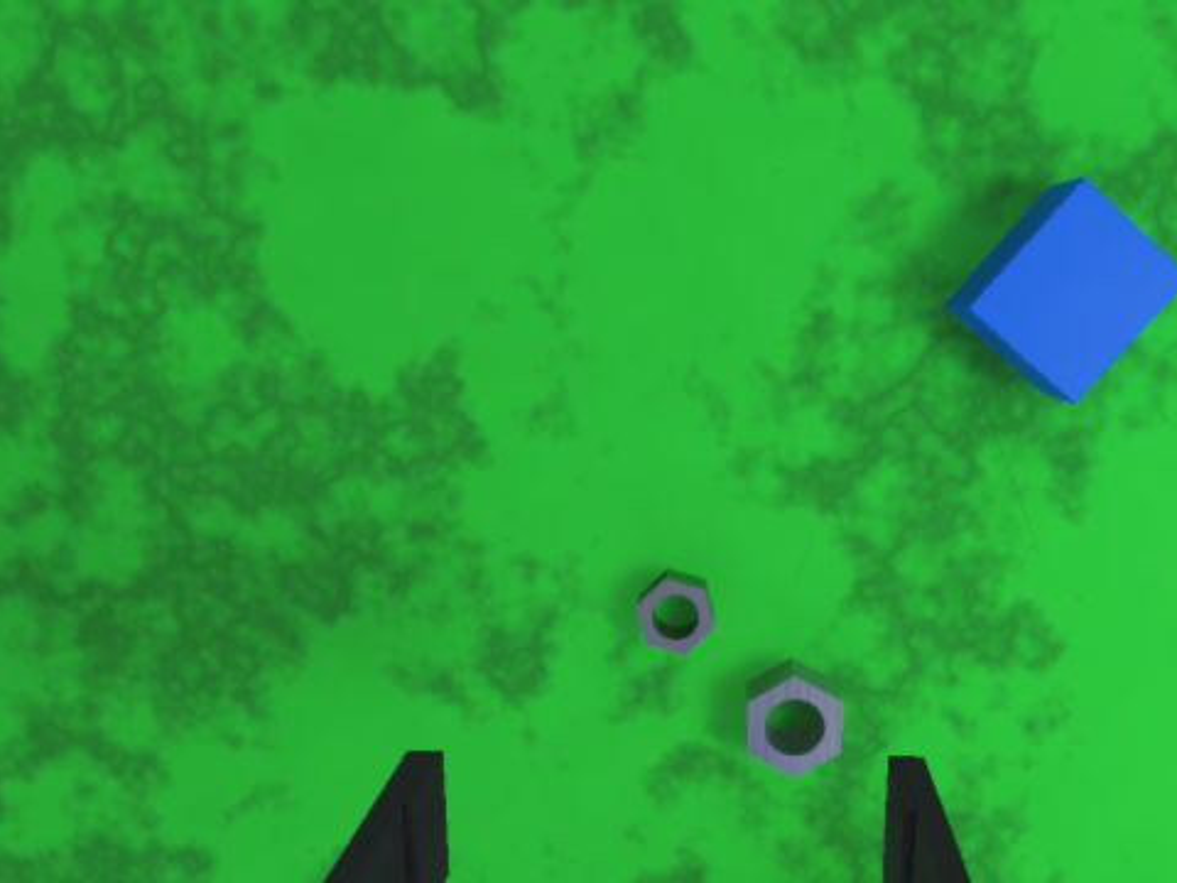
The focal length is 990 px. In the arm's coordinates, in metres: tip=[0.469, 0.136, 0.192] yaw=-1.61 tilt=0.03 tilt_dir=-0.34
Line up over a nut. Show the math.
Nut: at (670, 634)
Going straight down, the gripper lands at: (686, 606)
Error right in the picture ≈ -0.004 m
Error up in the picture ≈ -0.006 m
Picture right, in the arm's axes = (cos(yaw), sin(yaw)) = (cos(-1.61), sin(-1.61)) = (-0.039, -0.999)
Picture up, in the arm's axes = (-sin(yaw), cos(yaw)) = (0.999, -0.039)
Move = error right × picture right + error up × picture up = -0.004 × (-0.039, -0.999) + (-0.006) × (0.999, -0.039) = (-0.006, 0.004) m
Target = tip + move = (0.469, 0.136) + (-0.006, 0.004) = (0.463, 0.140) m
Distance to move = √((-0.006)² + 0.004²) = 0.007 m
Already lined up (within 0.02 m)? 0.007 < 0.02, so yes
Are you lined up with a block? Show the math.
Block: at (1067, 290)
Going straight down, the gripper lands at: (686, 606)
Error right in the picture ≈ 0.093 m
Error up in the picture ≈ 0.090 m
Picture right, in the arm's axes = (cos(yaw), sin(yaw)) = (cos(-1.61), sin(-1.61)) = (-0.039, -0.999)
Picture up, in the arm's axes = (-sin(yaw), cos(yaw)) = (0.999, -0.039)
Move = error right × picture right + error up × picture up = 0.093 × (-0.039, -0.999) + 0.090 × (0.999, -0.039) = (0.086, -0.096) m
Target = tip + move = (0.469, 0.136) + (0.086, -0.096) = (0.555, 0.040) m
Distance to move = √(0.086² + (-0.096)²) = 0.129 m
Lined up (within 0.02 m)? 0.129 ≥ 0.02, so no
